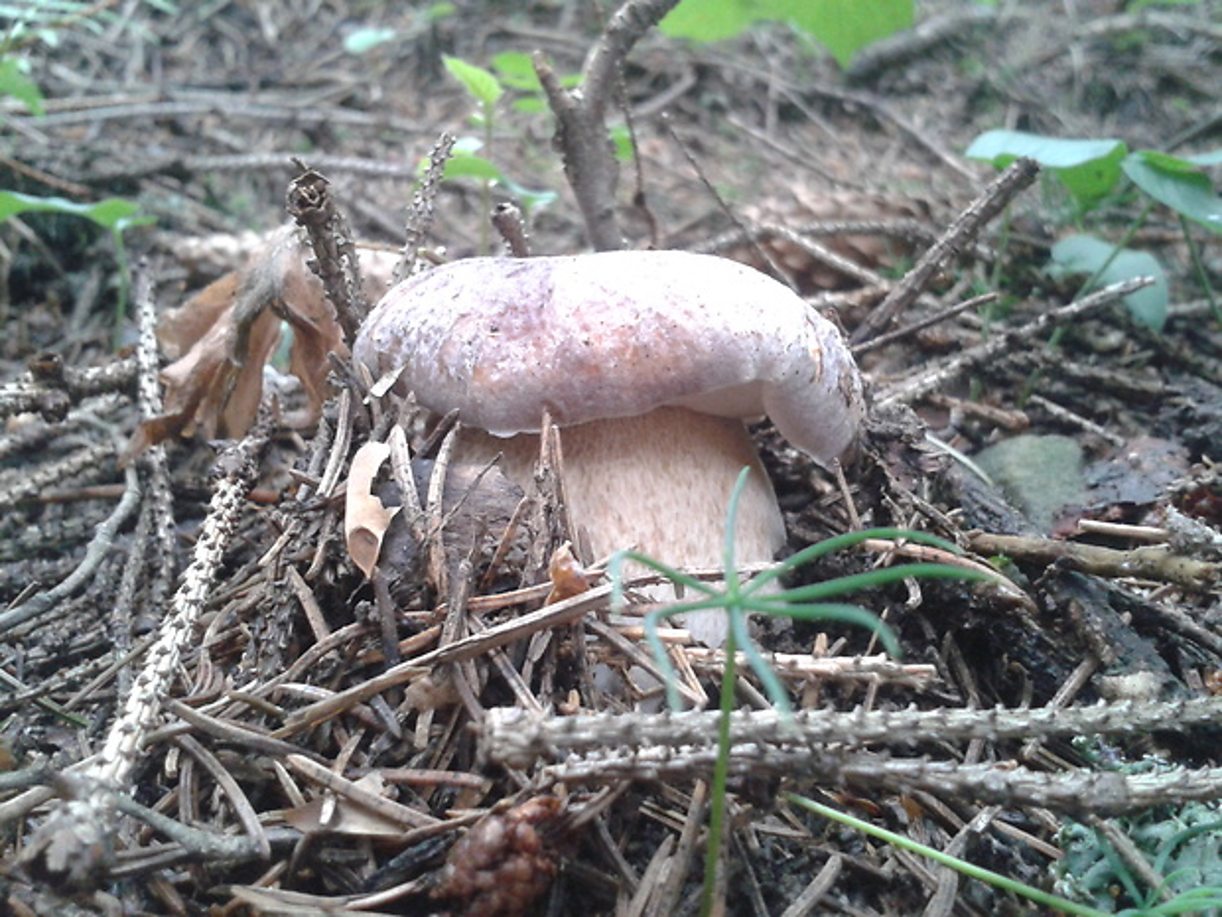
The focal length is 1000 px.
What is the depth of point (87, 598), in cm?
18.0
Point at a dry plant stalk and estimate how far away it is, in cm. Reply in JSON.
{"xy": [140, 708], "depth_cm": 12.7}
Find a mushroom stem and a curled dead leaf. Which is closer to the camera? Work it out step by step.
Mushroom stem: at (655, 492), depth ≈ 17.1 cm
Curled dead leaf: at (249, 342), depth ≈ 20.3 cm
Compare the depths: 17.1 < 20.3
Closer: mushroom stem
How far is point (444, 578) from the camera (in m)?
0.152
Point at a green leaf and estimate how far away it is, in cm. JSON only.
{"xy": [1059, 160], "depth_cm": 20.4}
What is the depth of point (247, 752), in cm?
13.8
